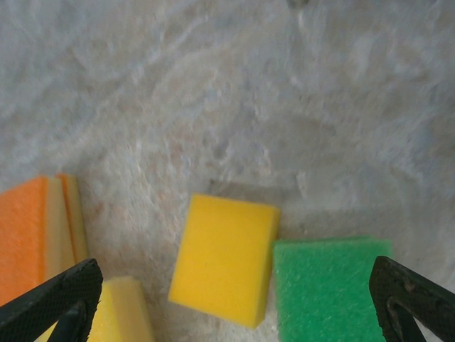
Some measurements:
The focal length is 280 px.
How far to the left or right of where the gripper is pointing is the green sponge at (324, 303), in inches? Answer in JSON. Count right as positive.
Answer:
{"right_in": 2}
At what distance from the camera does the yellow sponge at (223, 267) appear, in inches? Answer in JSON.
Answer:
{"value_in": 8}
Does the ray from the fingers go within 1.3 in of the yellow sponge at (223, 267)? Answer in JSON.
Answer:
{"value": false}
Does the TCP fall short of the green sponge at (324, 303) after 3 in along its heading? Answer in JSON.
Answer:
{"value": false}
